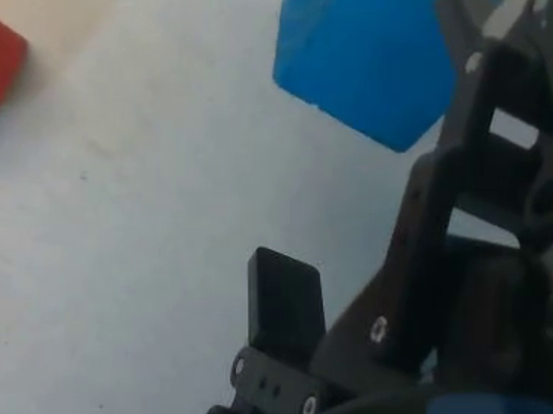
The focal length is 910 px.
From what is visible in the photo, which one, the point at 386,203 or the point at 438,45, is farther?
the point at 386,203

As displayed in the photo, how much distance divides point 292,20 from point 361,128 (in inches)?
1.59

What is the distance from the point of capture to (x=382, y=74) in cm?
27.2

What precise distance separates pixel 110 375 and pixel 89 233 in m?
0.098

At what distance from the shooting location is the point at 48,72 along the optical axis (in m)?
0.339

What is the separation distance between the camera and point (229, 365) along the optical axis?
444 mm

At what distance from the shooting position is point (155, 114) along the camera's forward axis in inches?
13.71

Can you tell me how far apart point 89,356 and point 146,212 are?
10.5 centimetres

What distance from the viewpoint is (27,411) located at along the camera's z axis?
481mm

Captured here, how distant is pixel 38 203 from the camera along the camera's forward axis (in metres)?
0.381

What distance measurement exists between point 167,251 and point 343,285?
79mm

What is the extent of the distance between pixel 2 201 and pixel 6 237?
0.068 feet

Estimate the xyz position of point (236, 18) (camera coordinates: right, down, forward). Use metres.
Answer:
(-0.014, -0.065, 0.320)

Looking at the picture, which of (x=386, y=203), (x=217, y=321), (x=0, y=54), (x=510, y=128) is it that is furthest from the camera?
(x=217, y=321)

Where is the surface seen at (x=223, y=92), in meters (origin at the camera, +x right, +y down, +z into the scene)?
(-0.020, -0.042, 0.340)

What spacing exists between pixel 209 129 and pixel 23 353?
0.173 meters

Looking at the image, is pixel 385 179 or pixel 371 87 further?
pixel 385 179

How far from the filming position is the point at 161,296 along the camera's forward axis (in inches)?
16.34

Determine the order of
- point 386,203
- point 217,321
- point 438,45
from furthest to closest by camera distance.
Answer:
point 217,321 → point 386,203 → point 438,45

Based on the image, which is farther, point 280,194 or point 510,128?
point 280,194

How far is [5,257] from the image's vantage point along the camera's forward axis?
40.4cm

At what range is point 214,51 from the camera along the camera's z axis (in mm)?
329

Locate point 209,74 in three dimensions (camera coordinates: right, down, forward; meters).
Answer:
(-0.024, -0.048, 0.335)
